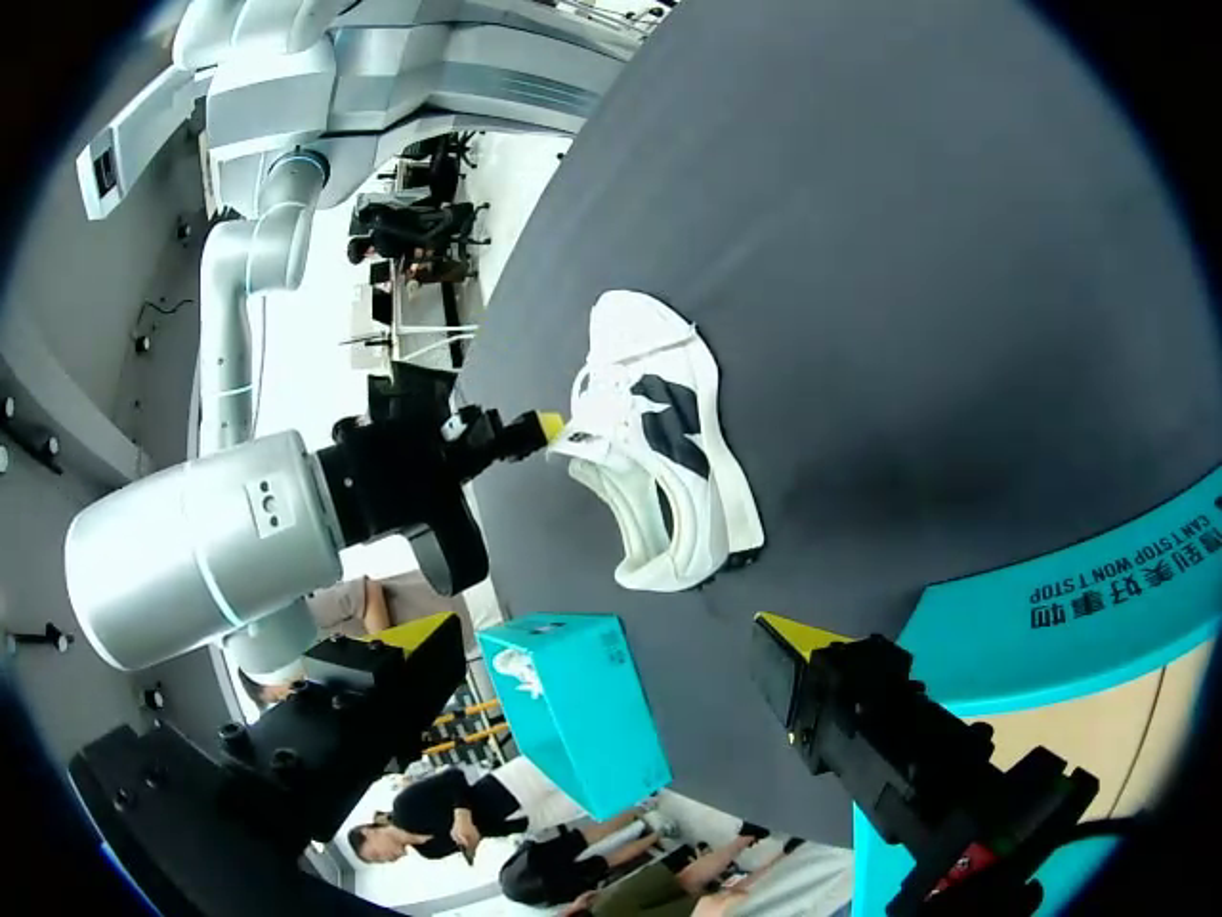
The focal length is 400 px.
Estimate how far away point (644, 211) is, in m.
0.373
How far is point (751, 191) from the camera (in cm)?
26.6
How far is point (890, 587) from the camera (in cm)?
22.9
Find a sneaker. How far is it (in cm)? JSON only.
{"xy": [642, 440], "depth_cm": 31.1}
